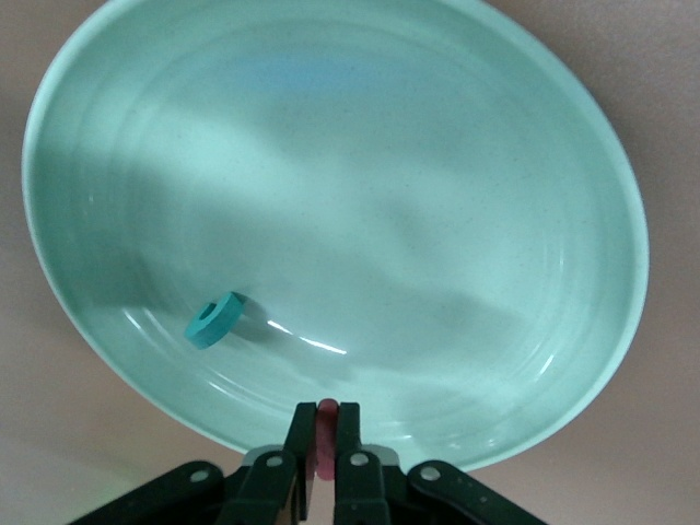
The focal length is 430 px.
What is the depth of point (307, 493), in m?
0.137
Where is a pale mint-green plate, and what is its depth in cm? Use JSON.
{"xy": [392, 172], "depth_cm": 12.9}
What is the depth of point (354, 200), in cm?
13.7
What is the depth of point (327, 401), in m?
0.157
